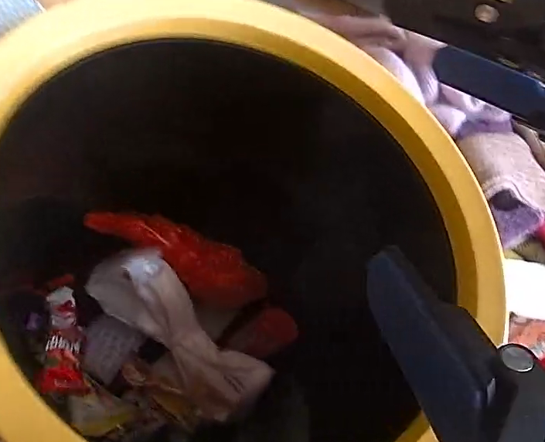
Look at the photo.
> Which of point (291,248) and point (444,103) is at the greater distance from the camera?
Point (444,103)
> For this image, determine the depth of point (480,409). Use centimeters. No need to be exact.
7 centimetres
> Next, the distance between point (54,65) and point (444,103). Use centimeters. No need to be exact.
47 centimetres
